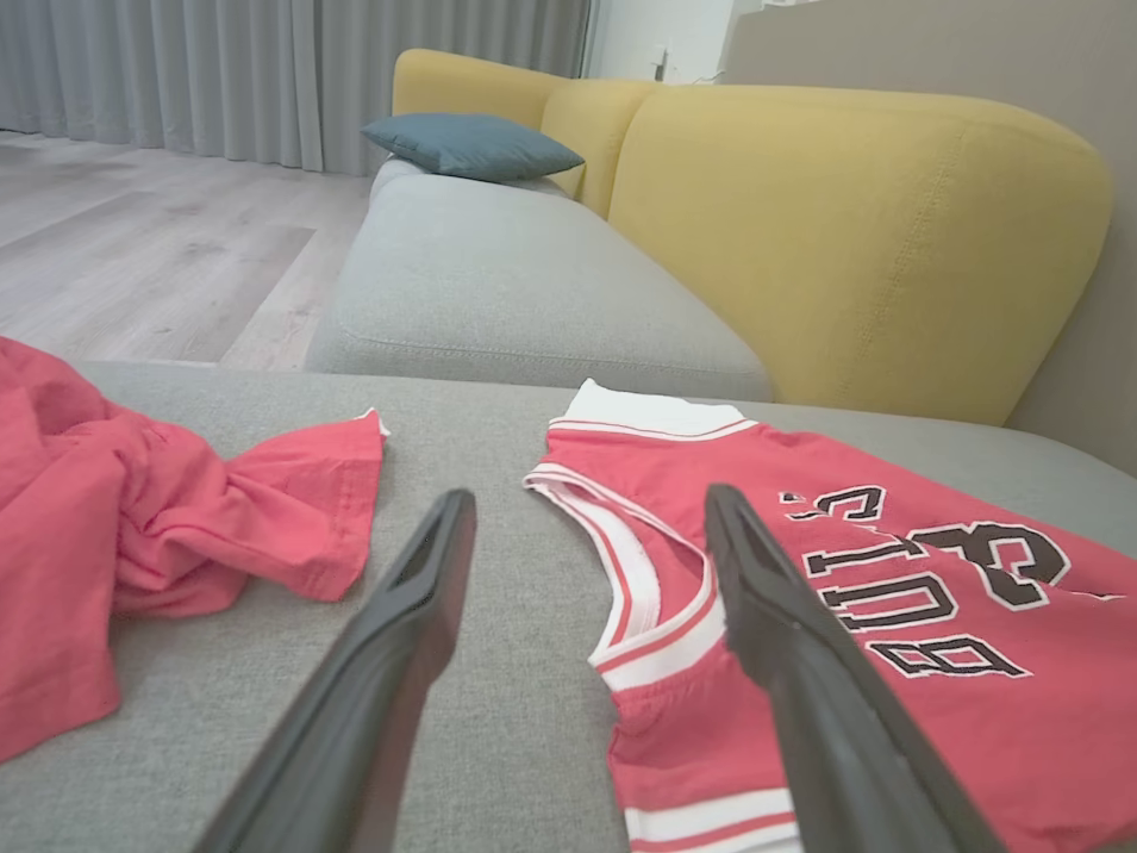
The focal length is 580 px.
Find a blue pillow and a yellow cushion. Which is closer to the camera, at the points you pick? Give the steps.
Blue pillow: at (483, 147), depth ~ 158.0 cm
Yellow cushion: at (875, 222), depth ~ 65.5 cm
Depths: 65.5 < 158.0
Closer to the camera: yellow cushion
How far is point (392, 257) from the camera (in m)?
0.78
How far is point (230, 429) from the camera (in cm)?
34.6
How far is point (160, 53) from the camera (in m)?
2.81
